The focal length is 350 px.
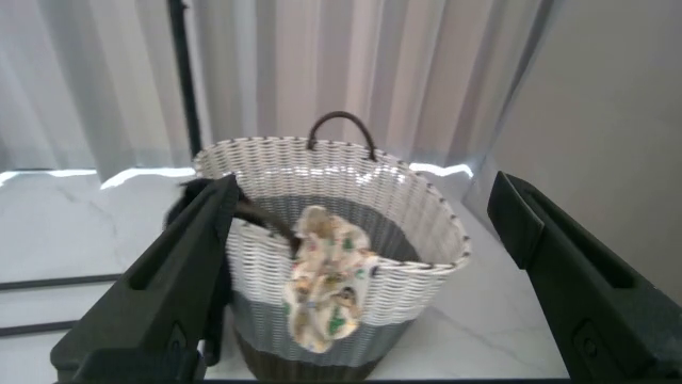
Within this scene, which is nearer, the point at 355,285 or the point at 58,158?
the point at 355,285

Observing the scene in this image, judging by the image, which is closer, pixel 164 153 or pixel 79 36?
pixel 79 36

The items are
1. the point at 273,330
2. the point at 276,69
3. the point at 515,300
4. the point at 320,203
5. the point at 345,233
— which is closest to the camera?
the point at 345,233

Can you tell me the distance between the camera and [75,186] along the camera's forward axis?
1.200 metres

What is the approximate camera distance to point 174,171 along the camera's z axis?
1.318 meters

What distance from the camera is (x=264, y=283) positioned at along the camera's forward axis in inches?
20.17

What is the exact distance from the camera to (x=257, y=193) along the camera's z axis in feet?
2.581

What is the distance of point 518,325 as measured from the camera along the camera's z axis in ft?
3.055

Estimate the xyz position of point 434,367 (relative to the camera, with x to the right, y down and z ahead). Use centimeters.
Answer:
(22.3, 40.9, 79.5)

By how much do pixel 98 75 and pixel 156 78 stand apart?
6.94 inches

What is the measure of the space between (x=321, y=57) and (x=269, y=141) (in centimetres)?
60.3

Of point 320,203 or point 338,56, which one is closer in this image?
point 320,203

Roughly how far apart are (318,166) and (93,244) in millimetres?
755

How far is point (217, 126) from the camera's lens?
124.6 centimetres

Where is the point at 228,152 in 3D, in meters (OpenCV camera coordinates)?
(-0.231, -0.083, 0.723)

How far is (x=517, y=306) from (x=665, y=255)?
0.365 metres

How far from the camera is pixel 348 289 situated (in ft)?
1.589

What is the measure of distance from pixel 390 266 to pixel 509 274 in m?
0.815

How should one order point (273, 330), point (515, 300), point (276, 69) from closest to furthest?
1. point (273, 330)
2. point (515, 300)
3. point (276, 69)

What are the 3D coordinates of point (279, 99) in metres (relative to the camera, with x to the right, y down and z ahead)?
(-0.217, -0.338, 1.265)

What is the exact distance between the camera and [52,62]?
3.524 ft

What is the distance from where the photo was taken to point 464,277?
1.049 metres

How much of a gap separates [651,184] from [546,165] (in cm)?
30.2
